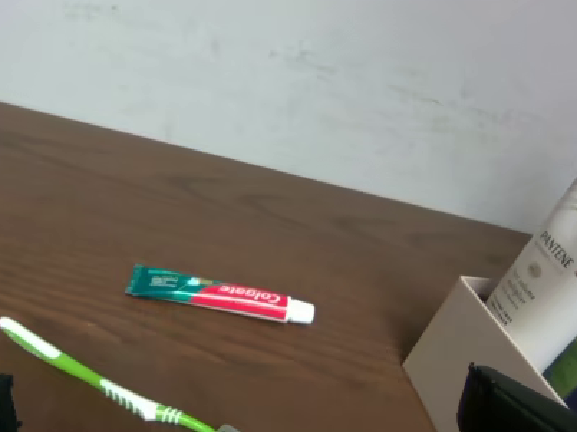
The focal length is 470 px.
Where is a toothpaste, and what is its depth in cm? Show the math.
Position in the image: (162, 284)
Opposite edges: (131, 279), (313, 316)
Span in pixels = √((313 - 131)² + (316 - 279)²) = 186 px
Real span ≈ 14.6 cm
Depth = focal length · real span / span in pixels = 470 · 14.6 / 186 = 36.9 cm
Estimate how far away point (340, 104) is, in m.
0.576
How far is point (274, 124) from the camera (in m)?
0.594
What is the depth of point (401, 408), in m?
0.329
